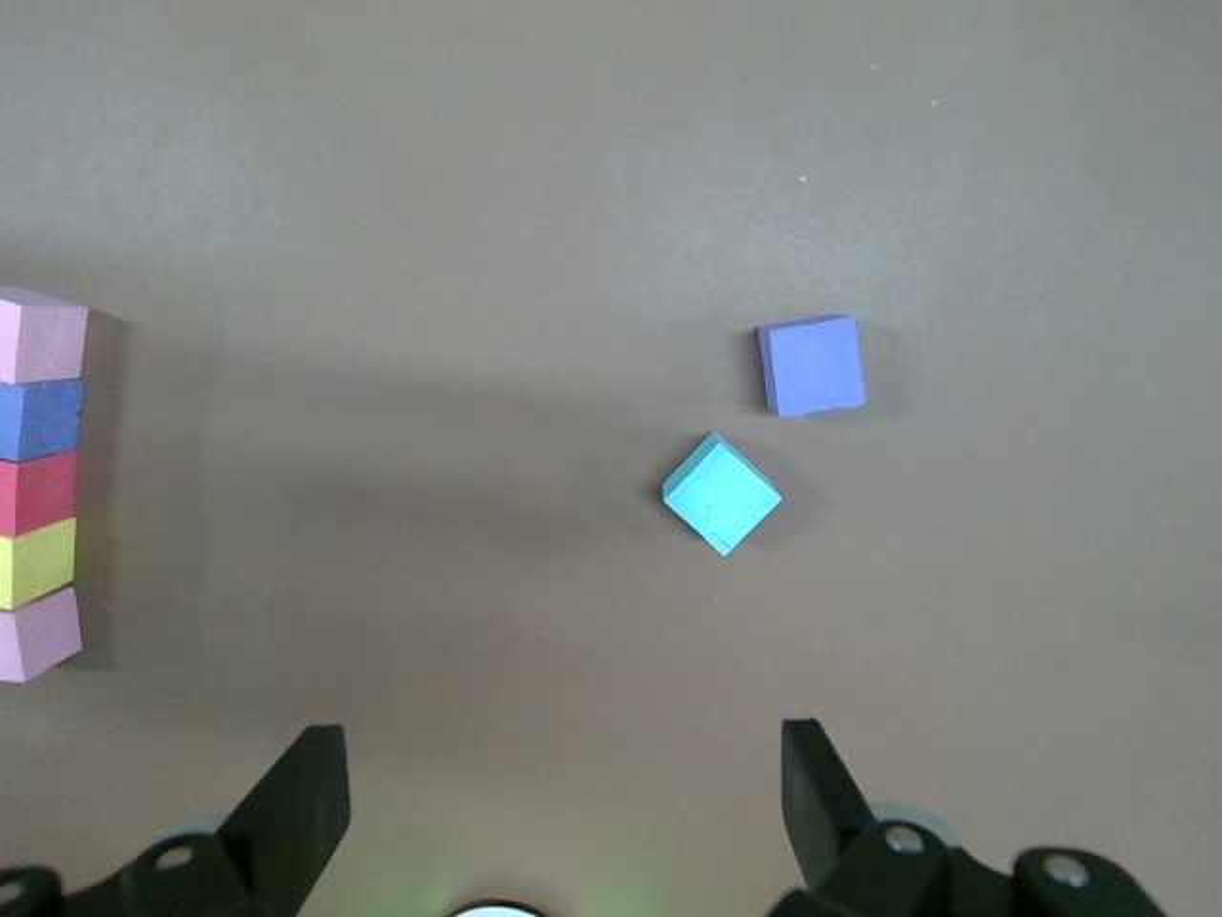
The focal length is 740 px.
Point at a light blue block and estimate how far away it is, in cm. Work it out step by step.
Position in the image: (715, 491)
Opposite edges: (690, 524), (749, 462)
Size in the image = √((749 - 690)² + (524 - 462)²) = 86 px
Actual size ≈ 6.1 cm
Distance from the camera = focal length · actual size / size in the image = 740 · 6.1 / 86 = 52.5 cm
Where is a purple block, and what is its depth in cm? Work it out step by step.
Position in the image: (812, 354)
Opposite edges: (764, 372), (859, 359)
Size in the image = √((859 - 764)² + (372 - 359)²) = 96 px
Actual size ≈ 6.3 cm
Distance from the camera = focal length · actual size / size in the image = 740 · 6.3 / 96 = 48.6 cm
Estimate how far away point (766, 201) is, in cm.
53.7
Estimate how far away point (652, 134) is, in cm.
53.3
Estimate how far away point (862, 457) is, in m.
0.568
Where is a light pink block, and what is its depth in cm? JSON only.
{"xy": [41, 635], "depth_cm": 59.9}
